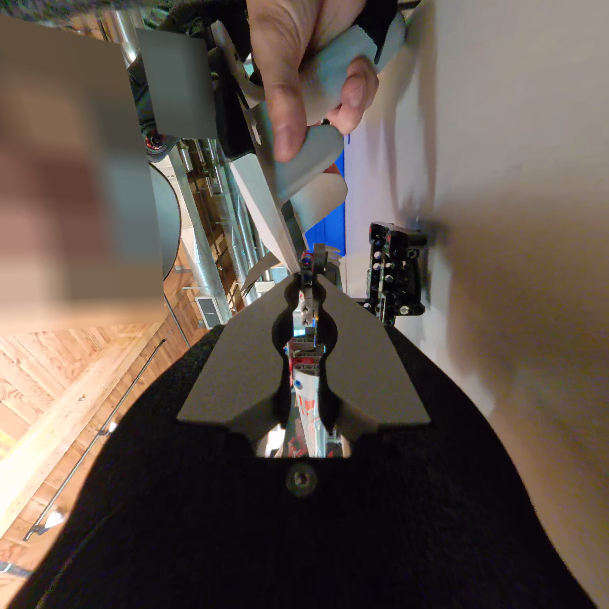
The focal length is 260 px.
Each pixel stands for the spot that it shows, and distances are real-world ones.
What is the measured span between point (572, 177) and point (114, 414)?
419.6 centimetres

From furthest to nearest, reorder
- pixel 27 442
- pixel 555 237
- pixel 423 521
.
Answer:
pixel 27 442 > pixel 555 237 > pixel 423 521

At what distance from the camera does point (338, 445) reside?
12.0cm

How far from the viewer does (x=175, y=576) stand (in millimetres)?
39

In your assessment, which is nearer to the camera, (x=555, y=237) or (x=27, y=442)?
(x=555, y=237)

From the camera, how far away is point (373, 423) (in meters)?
0.064

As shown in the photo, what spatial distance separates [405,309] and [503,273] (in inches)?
2.55

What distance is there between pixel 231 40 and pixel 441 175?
0.165 m

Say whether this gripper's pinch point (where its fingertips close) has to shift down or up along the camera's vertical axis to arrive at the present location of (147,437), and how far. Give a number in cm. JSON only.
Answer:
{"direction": "down", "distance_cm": 4.6}

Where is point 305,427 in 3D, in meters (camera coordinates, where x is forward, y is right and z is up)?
(0.171, 0.001, -0.082)

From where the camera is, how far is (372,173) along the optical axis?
283 mm

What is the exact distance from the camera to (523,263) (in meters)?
0.077

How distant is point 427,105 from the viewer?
135mm

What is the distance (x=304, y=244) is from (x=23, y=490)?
3.019 metres

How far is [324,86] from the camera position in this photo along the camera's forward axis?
149 millimetres

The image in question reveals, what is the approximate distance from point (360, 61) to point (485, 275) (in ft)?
0.459

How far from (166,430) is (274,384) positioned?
0.093 feet

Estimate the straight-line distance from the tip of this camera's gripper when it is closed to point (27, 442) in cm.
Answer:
328.0

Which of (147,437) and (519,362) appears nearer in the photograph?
(147,437)

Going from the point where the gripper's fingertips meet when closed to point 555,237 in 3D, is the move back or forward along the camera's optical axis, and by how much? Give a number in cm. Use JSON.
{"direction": "back", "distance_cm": 8.7}

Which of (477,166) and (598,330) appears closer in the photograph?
(598,330)

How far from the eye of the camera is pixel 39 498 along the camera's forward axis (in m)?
2.309

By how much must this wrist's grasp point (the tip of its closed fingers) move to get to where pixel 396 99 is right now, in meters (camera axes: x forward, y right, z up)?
(0.030, 0.066, 0.132)

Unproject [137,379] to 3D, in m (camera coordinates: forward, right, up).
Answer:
(3.406, -2.226, -0.996)

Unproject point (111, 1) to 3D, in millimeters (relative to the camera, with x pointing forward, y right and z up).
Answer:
(90, -68, 106)

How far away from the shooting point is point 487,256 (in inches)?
3.68

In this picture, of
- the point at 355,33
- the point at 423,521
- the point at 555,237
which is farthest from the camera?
the point at 355,33
